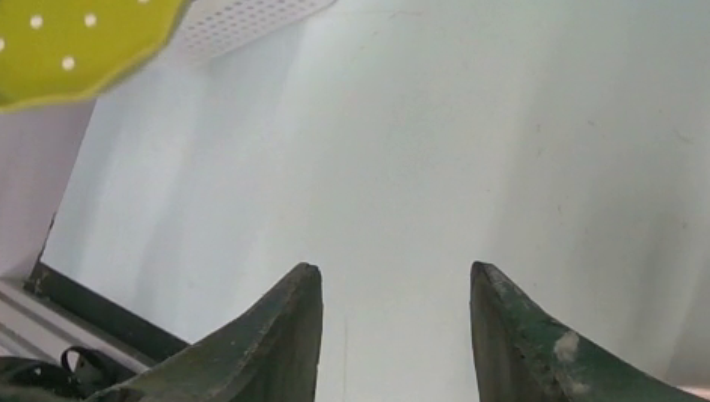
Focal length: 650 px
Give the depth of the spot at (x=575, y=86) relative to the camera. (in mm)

411 mm.

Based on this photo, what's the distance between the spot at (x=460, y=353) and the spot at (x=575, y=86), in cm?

18.8 cm.

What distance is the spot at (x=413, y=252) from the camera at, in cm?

45.3 cm.

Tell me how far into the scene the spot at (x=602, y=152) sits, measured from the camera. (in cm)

39.1 cm.

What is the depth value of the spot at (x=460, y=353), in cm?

41.6 cm.

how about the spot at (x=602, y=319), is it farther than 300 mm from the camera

Yes.

